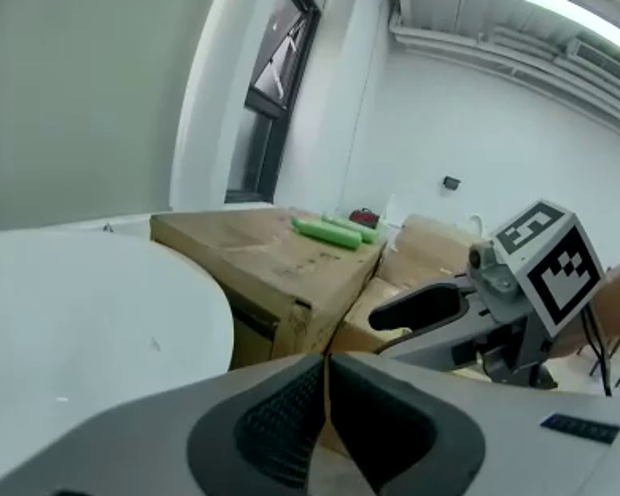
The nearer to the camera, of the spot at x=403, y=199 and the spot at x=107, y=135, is the spot at x=107, y=135.
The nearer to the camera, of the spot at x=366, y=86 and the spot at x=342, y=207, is the spot at x=366, y=86.
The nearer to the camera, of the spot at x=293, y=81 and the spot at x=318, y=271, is the spot at x=318, y=271.
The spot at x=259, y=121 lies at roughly 1.48 meters from the camera.
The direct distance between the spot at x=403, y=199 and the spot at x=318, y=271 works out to 2.29 meters.
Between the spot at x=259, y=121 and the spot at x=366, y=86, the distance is 1.09 meters.
